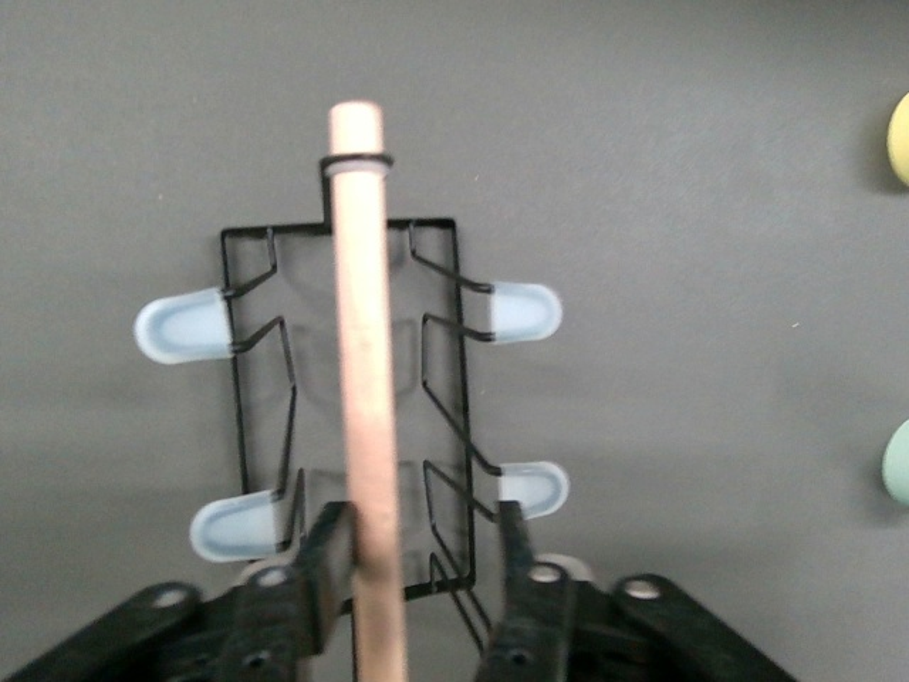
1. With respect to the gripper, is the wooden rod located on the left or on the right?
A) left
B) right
A)
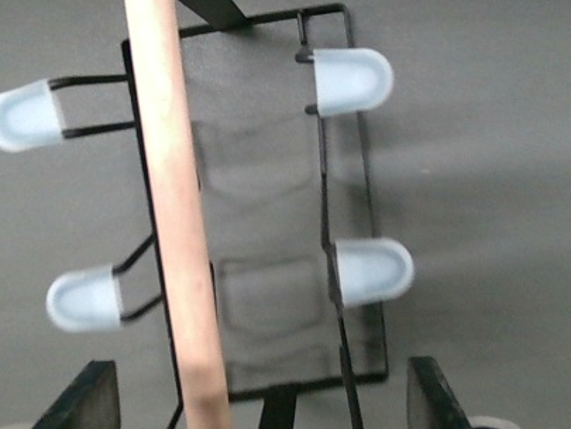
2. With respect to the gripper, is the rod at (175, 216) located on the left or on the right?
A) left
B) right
A)
